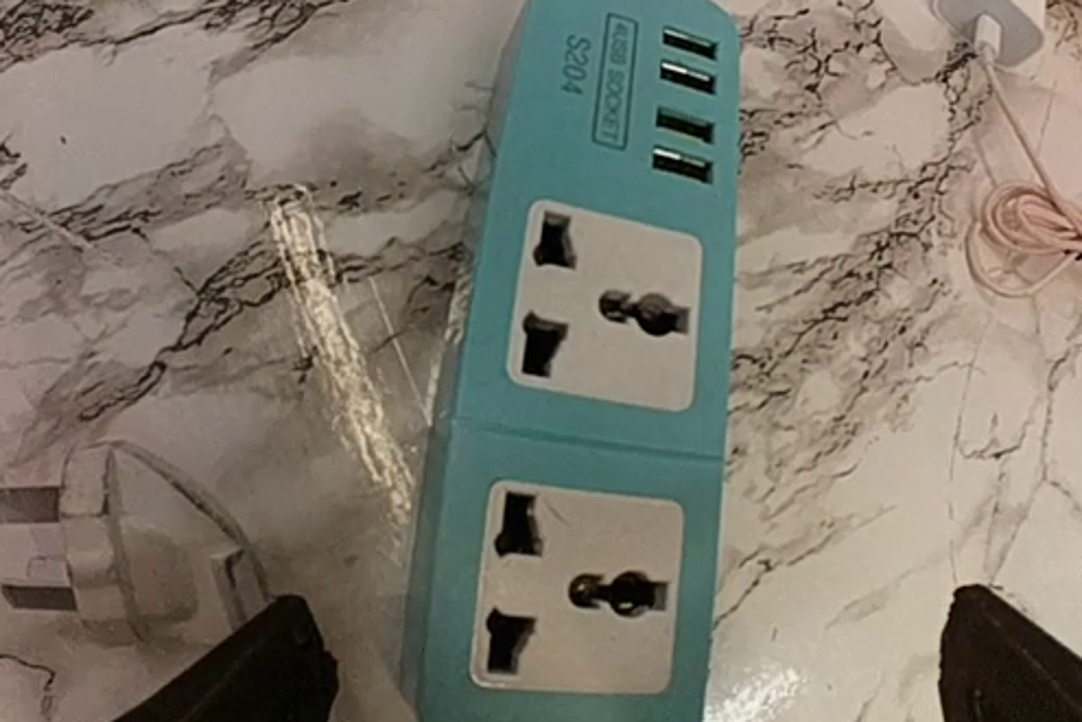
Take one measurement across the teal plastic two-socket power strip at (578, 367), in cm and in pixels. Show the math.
Physical size ≈ 5.0 cm
Opposite edges: (448, 356), (729, 380)
Apparent size = √((729 − 448)² + (380 − 356)²) = 282 px
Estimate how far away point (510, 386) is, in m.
0.119
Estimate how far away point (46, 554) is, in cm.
10.3
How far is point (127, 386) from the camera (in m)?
0.120
